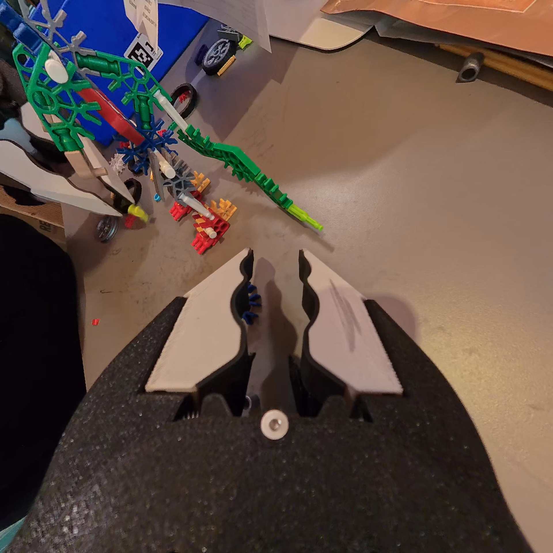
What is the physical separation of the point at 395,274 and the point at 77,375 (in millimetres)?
312

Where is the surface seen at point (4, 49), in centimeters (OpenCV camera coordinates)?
(-189.4, -158.5, 161.7)

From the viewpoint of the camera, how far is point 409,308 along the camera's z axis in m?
0.12

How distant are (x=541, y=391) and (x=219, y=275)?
142mm

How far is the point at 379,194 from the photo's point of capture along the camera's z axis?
0.14 m

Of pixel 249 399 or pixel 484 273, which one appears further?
pixel 249 399

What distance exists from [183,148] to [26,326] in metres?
0.24

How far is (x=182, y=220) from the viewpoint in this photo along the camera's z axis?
229mm

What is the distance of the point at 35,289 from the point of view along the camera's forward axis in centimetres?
24.5

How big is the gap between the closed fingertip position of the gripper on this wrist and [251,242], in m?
0.04

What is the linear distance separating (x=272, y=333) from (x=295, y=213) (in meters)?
0.08

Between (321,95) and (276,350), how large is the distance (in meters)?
0.20

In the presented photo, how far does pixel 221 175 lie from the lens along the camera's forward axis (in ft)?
0.72

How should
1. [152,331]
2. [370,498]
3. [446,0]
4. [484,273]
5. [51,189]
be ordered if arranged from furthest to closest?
[51,189] > [446,0] > [484,273] > [152,331] > [370,498]

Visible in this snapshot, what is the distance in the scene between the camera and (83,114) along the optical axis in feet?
0.35

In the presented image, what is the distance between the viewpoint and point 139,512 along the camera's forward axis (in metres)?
0.04

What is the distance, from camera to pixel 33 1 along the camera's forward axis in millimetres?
1498

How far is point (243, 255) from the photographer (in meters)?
0.12

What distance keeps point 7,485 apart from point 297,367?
0.867ft

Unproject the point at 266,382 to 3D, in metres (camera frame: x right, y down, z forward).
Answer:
(-0.006, 0.067, 0.147)

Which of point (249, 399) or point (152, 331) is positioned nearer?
point (152, 331)

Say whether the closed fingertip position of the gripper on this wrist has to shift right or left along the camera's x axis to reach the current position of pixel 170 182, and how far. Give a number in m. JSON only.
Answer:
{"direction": "left", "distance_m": 0.069}

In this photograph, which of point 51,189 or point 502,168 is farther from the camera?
point 51,189

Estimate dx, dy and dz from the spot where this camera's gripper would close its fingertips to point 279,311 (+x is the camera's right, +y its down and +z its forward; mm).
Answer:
(1, 38, 3)

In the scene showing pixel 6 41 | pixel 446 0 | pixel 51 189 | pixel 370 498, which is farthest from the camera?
pixel 6 41

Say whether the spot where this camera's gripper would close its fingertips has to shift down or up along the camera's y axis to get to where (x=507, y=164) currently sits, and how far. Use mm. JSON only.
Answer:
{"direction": "up", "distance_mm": 42}

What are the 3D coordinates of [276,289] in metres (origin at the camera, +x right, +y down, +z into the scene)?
(0.000, 0.009, 0.161)
